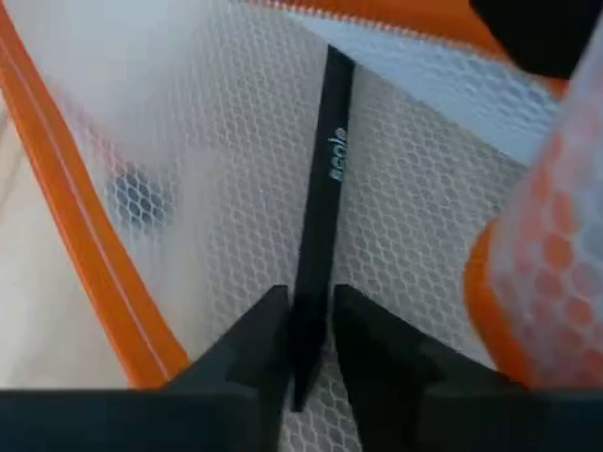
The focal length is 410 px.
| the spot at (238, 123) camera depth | 14.2 cm |
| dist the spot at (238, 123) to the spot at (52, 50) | 9.5 cm |
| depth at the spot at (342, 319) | 9.3 cm |
